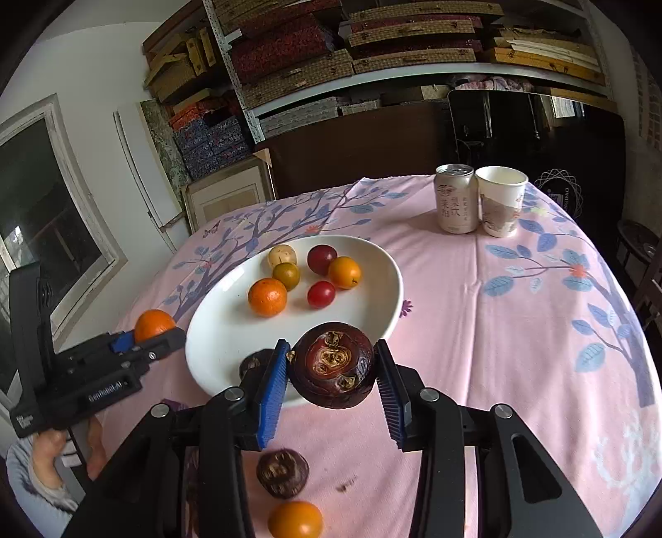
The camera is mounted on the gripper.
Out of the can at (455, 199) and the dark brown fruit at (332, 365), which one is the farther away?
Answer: The can.
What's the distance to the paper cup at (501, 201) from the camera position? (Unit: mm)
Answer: 260 mm.
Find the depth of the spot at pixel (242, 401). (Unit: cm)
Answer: 7.1 cm.
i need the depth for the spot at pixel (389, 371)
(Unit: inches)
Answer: 3.5 in.
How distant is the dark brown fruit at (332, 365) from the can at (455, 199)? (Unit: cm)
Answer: 29.2 cm.
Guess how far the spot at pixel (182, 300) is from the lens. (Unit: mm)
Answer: 407 mm.
